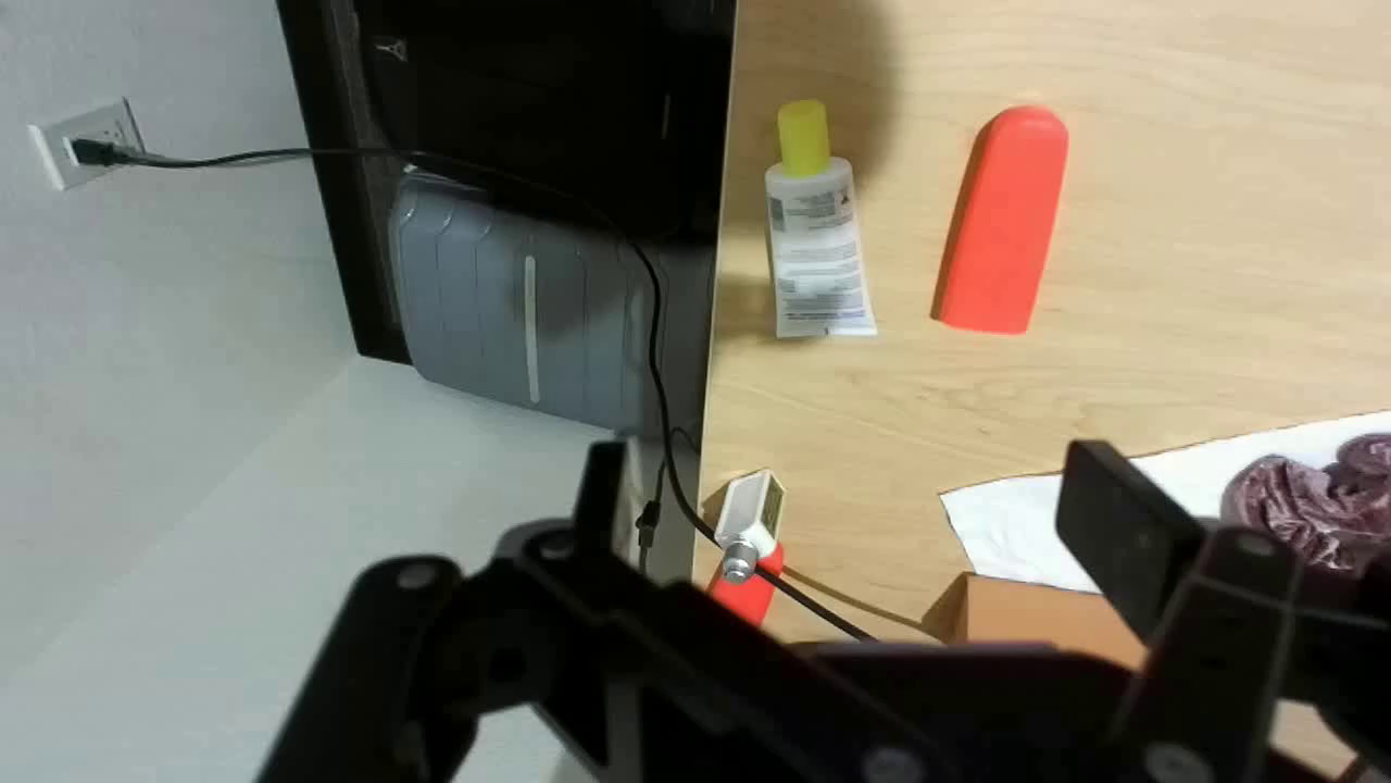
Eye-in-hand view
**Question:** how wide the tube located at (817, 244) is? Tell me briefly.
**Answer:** 42 mm wide.

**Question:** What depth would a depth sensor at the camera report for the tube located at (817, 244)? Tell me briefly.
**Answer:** Close to 385 mm.

